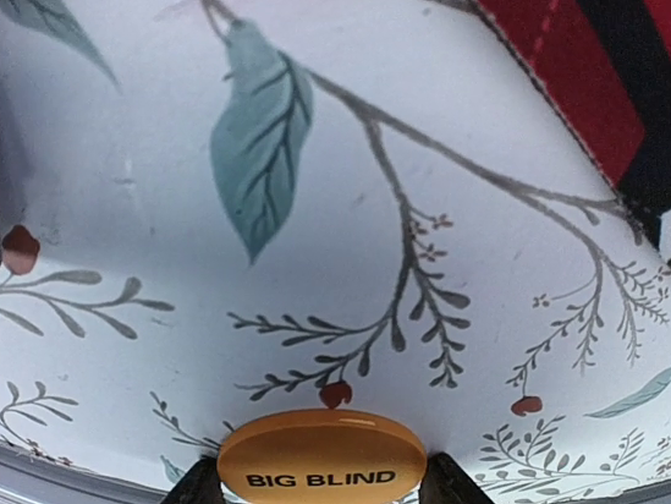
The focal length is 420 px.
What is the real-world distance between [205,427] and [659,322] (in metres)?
0.10

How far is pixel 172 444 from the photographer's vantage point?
0.08m

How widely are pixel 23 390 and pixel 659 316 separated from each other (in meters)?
0.14

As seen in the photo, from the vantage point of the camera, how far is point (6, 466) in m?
0.11

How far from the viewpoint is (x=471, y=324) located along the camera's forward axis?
0.07 metres

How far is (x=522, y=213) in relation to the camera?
55 millimetres

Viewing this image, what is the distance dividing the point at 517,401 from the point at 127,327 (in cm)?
7.9

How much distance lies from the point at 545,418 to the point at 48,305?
108 mm

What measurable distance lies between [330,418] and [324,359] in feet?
0.05

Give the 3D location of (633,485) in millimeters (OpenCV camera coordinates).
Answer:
(130, 98, 128)

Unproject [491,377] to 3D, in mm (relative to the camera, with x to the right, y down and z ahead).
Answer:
(30, 24, 74)

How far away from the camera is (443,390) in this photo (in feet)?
0.25

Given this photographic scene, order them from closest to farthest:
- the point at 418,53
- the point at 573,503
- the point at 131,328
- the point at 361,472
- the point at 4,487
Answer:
the point at 418,53 < the point at 131,328 < the point at 361,472 < the point at 4,487 < the point at 573,503

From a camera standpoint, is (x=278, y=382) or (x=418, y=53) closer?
(x=418, y=53)

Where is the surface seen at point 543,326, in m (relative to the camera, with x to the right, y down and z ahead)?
(0.037, 0.013, 0.068)

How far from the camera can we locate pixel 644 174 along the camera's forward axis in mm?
50

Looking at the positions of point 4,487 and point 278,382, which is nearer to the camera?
point 278,382

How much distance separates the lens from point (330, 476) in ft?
0.28

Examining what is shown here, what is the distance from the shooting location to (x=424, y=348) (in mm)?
68

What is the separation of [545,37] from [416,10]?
0.62 inches

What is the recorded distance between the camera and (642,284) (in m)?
0.06

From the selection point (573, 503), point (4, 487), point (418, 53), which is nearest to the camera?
point (418, 53)

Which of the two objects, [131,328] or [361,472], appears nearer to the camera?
[131,328]
